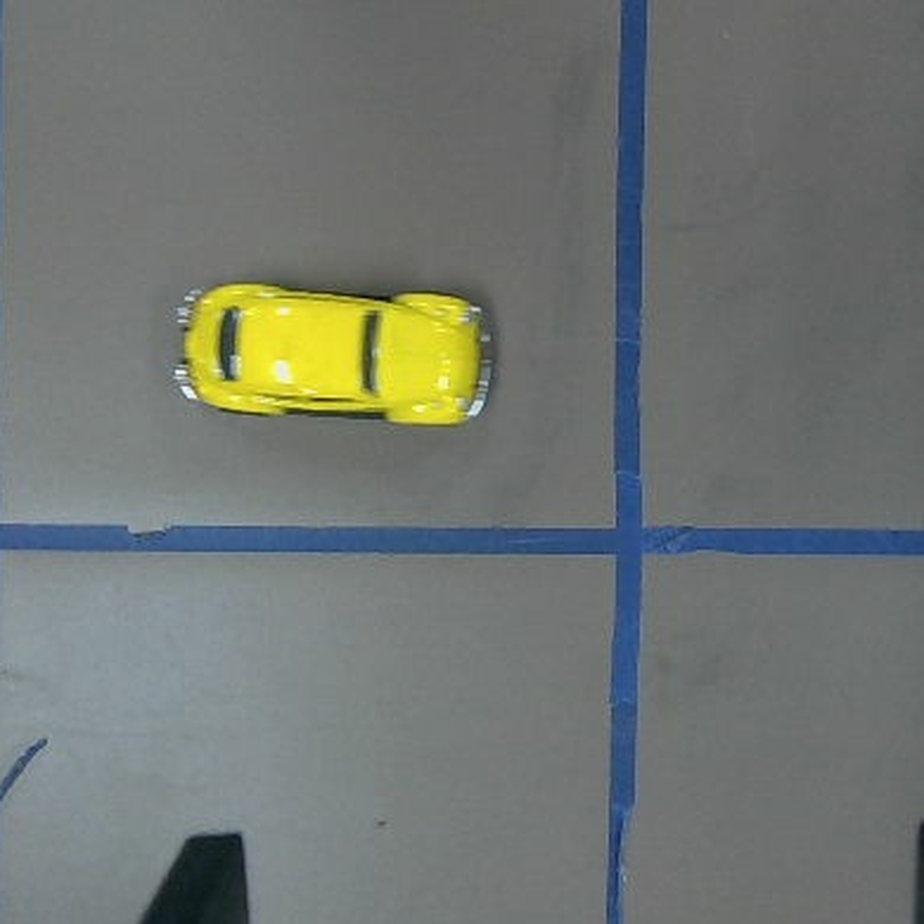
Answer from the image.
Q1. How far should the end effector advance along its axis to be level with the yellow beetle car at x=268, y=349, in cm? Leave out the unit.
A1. 24.3

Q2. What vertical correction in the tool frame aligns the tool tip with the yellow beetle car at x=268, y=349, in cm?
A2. 7.4 up

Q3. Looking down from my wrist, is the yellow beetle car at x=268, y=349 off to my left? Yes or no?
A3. Yes.

